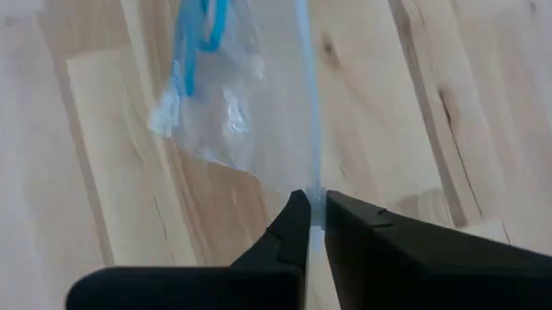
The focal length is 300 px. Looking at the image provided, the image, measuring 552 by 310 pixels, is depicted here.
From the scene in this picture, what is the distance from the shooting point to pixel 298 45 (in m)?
0.201

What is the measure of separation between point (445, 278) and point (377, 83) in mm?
183

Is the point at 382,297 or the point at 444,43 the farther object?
the point at 444,43

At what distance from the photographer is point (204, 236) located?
0.190 m

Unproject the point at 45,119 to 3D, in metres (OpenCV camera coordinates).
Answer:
(-0.148, -0.023, 0.193)

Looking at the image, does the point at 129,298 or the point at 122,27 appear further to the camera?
the point at 122,27

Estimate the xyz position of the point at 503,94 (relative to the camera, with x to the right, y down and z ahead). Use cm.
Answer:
(16.0, -4.3, 20.3)

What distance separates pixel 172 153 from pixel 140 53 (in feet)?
0.228

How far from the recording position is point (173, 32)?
19.8 cm

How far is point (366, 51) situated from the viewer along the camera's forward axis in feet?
0.660

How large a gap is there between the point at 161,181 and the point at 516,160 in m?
0.240

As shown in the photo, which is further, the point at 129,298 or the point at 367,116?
the point at 367,116

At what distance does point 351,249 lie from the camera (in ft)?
0.231

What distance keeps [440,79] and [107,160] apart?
22.9 cm

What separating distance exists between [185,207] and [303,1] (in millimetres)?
158

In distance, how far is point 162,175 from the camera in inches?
7.57

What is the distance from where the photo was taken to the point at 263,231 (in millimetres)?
192

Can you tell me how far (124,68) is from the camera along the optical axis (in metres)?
0.196

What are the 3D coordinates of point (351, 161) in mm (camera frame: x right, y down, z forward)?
(50, 5, 197)

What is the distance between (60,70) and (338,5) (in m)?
0.190

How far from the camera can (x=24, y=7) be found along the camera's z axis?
196 mm
